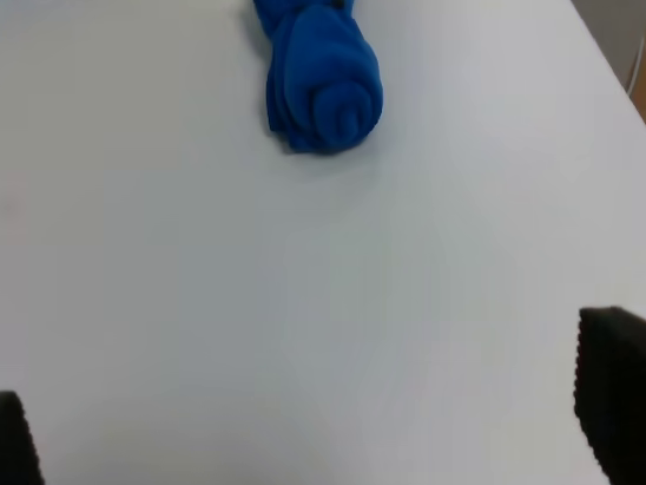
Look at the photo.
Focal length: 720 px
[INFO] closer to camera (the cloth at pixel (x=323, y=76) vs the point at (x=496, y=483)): the point at (x=496, y=483)
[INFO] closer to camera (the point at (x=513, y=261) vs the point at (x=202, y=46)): the point at (x=513, y=261)
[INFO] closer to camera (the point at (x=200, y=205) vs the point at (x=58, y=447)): the point at (x=58, y=447)
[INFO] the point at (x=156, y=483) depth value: 333mm
